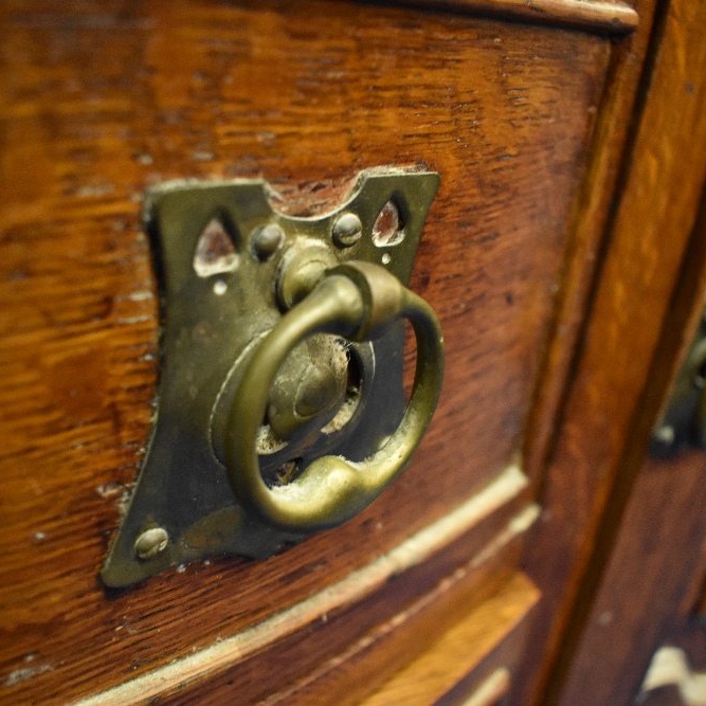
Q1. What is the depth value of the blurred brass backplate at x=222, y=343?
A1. The blurred brass backplate at x=222, y=343 sits about 13.1 cm away.

